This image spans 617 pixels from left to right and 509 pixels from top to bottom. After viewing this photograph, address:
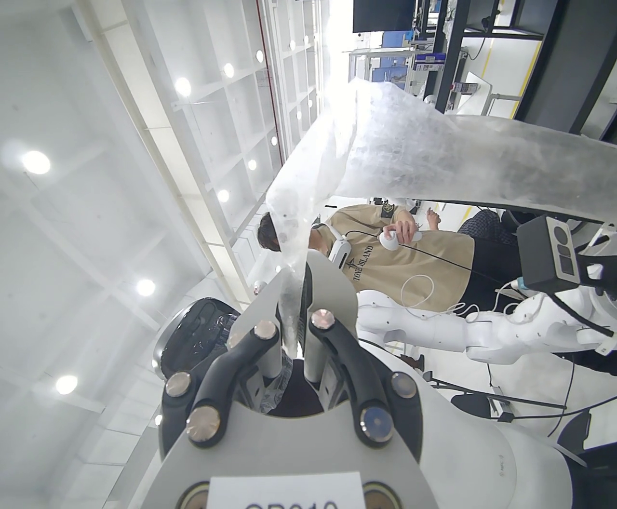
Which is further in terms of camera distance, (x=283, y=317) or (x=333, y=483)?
(x=283, y=317)

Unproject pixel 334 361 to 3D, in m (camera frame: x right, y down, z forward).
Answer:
(0.011, 0.033, 0.074)

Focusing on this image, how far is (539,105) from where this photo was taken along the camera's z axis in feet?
2.119

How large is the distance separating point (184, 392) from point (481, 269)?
41.34 inches

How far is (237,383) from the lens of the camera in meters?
0.069

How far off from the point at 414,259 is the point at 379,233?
7.09 inches

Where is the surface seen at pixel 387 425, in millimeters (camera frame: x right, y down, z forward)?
(21, 41, 56)

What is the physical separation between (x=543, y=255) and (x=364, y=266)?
2.636 ft

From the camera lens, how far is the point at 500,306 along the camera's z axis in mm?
844

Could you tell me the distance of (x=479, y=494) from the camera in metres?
0.376

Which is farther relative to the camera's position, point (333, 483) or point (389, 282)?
point (389, 282)

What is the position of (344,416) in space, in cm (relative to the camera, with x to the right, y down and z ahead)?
(1.1, 4.2, 6.0)

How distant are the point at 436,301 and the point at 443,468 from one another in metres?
0.639

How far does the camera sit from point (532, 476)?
40.2 centimetres

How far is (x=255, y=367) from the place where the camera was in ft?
0.250

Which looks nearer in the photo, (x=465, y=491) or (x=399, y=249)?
(x=465, y=491)

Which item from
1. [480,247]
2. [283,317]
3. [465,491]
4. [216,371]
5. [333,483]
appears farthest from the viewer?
[480,247]

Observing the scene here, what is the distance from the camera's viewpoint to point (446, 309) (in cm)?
90.5

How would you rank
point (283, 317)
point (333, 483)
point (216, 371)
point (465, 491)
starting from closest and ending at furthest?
point (333, 483)
point (216, 371)
point (283, 317)
point (465, 491)

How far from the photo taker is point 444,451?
0.380 m

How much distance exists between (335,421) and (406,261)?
0.967m

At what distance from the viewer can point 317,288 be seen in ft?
0.323

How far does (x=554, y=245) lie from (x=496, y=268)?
80.6 cm
